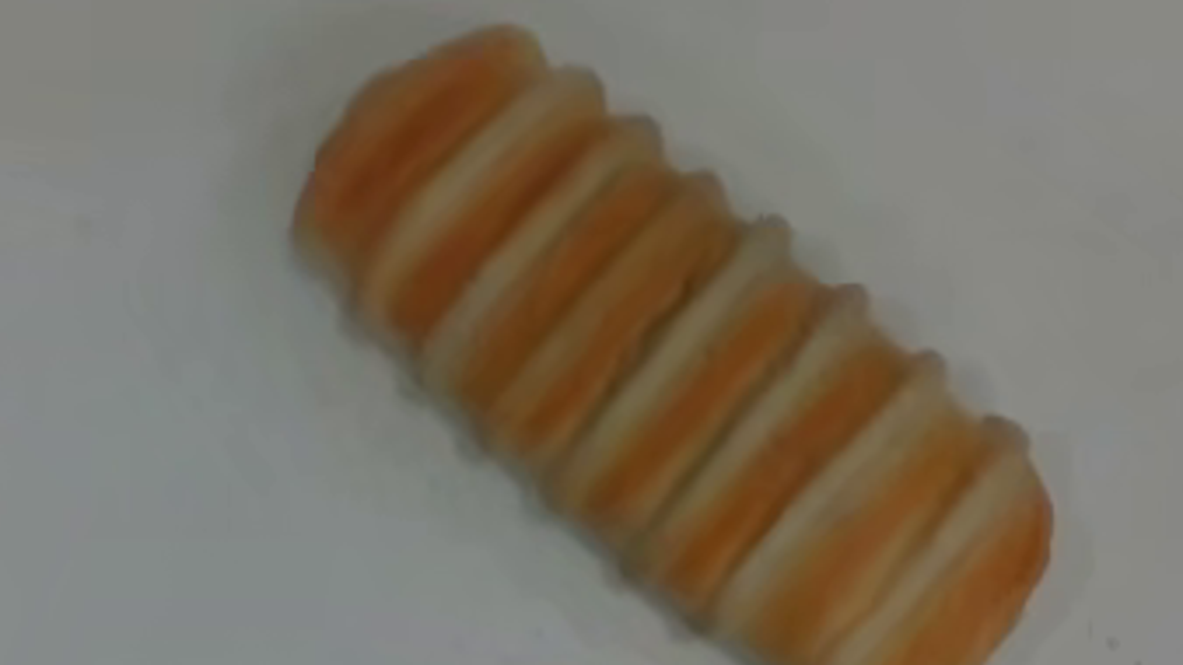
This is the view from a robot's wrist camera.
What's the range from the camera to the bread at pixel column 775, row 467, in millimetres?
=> Roughly 328 mm.
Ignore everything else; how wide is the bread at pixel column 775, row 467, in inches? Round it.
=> Roughly 2 in.
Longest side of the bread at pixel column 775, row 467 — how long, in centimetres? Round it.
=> It's about 13 cm long.
